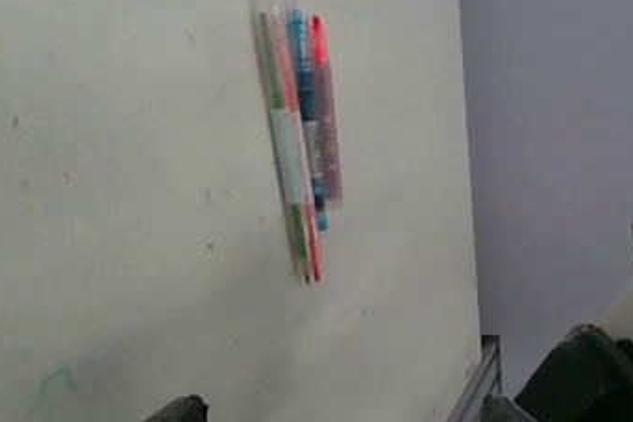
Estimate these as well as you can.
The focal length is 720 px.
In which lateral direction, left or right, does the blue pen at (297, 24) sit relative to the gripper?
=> left
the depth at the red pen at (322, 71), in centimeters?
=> 39.5 cm
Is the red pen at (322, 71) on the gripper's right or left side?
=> left
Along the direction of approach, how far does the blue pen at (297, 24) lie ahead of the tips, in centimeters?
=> 26.7 cm
